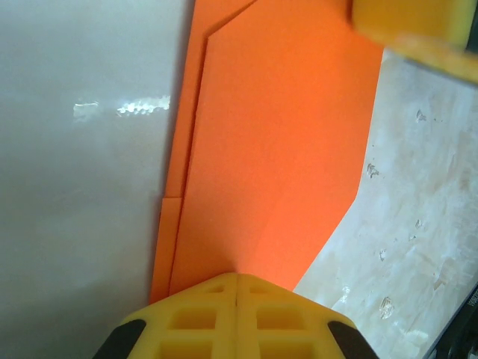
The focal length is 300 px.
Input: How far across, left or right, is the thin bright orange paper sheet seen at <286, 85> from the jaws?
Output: 1.5 centimeters right.
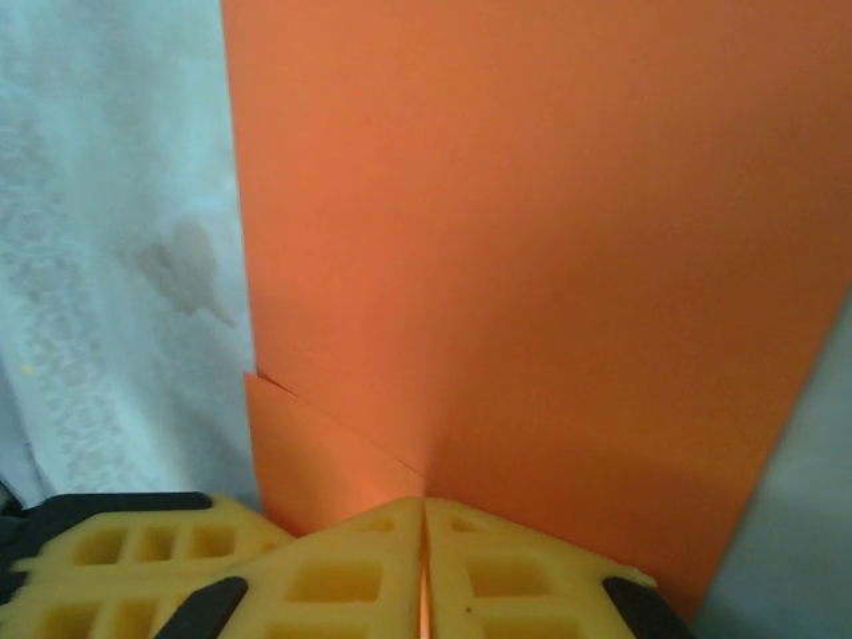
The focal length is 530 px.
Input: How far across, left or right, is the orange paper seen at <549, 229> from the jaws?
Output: 1.4 centimeters right.
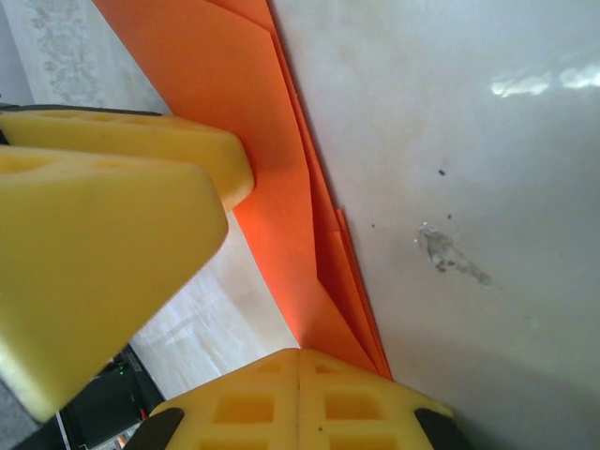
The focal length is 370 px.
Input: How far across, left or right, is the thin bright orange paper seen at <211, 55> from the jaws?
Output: 2.1 centimeters left.
